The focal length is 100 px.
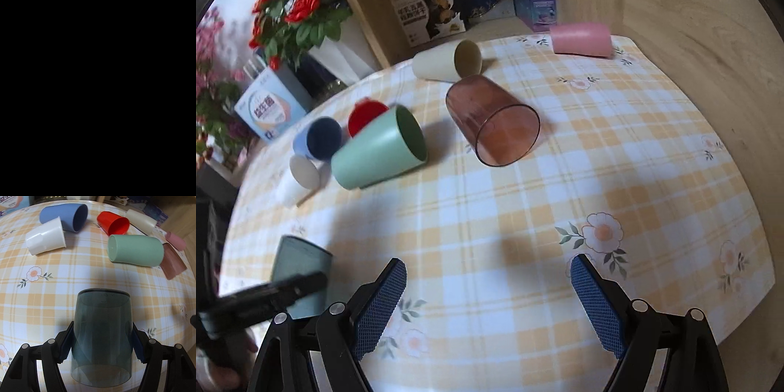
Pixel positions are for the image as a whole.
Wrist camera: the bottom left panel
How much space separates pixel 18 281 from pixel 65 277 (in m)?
0.093

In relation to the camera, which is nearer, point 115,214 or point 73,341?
point 73,341

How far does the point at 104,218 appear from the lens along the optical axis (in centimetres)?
18.3

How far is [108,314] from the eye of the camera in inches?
3.31

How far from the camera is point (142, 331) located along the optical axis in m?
0.163

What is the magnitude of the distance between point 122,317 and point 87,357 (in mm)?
48

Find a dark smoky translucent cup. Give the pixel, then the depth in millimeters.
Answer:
(102, 334), 78 millimeters

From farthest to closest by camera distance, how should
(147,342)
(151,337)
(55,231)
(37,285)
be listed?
(151,337)
(37,285)
(55,231)
(147,342)

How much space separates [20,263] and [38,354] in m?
0.175

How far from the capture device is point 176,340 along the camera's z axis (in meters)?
0.179

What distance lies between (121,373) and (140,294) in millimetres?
156

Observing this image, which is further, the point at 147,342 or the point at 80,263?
the point at 80,263

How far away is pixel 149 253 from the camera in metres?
0.157

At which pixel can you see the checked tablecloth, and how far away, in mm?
[22, 294], 130 mm

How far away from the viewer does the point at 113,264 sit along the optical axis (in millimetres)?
191

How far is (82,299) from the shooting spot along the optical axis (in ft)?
0.313

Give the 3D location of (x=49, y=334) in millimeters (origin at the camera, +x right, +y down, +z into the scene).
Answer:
(-73, 61, 125)

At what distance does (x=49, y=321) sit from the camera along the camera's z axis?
13.1 cm

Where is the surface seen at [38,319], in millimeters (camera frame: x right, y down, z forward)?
(-92, 39, 127)
